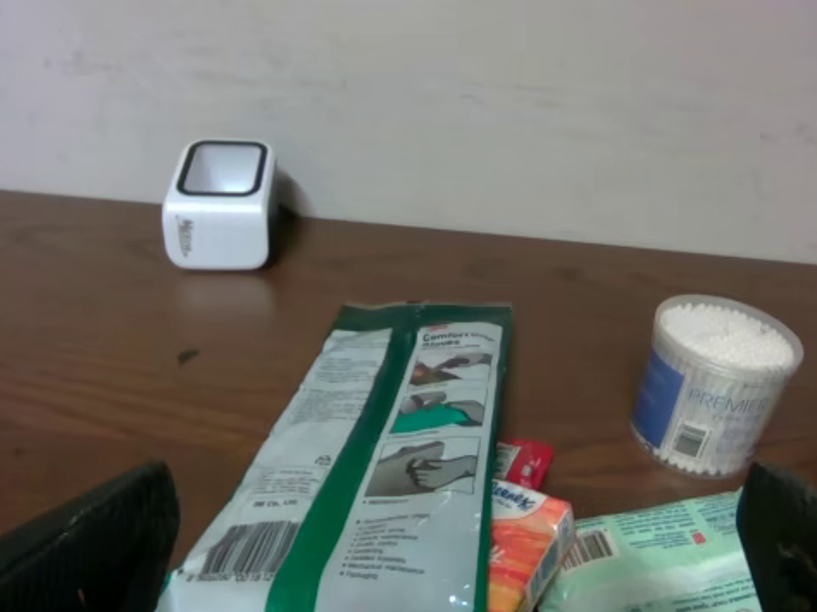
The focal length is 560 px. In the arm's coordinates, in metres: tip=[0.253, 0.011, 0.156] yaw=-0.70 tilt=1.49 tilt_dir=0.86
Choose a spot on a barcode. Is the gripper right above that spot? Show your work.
Barcode: at (247, 552)
Going straight down, the gripper lands: below the picture
Error right in the picture ≈ -0.079 m
Error up in the picture ≈ 0.083 m
Picture right, in the arm's axes = (cos(yaw), sin(yaw)) = (cos(-0.70), sin(-0.70)) = (0.765, -0.644)
Picture up, in the arm's axes = (-sin(yaw), cos(yaw)) = (0.644, 0.765)
Move = error right × picture right + error up × picture up = -0.079 × (0.765, -0.644) + 0.083 × (0.644, 0.765) = (-0.007, 0.114) m
Goal = tip + move = (0.253, 0.011) + (-0.007, 0.114) = (0.246, 0.125) m
Distance to move = √((-0.007)² + 0.114²) = 0.114 m
Lined up (within 0.02 m)? 0.114 ≥ 0.02, so no
